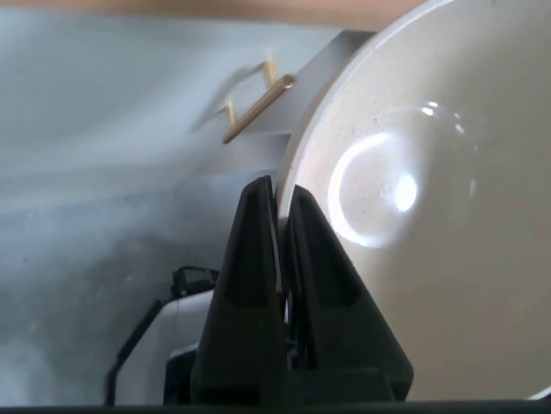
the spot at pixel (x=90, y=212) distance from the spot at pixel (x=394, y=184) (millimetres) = 772
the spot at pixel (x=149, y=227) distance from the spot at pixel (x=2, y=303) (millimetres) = 327
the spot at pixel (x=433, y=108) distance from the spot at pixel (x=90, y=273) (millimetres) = 807
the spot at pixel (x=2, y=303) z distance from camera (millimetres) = 699
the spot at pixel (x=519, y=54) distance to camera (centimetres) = 14
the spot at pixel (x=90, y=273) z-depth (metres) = 0.79
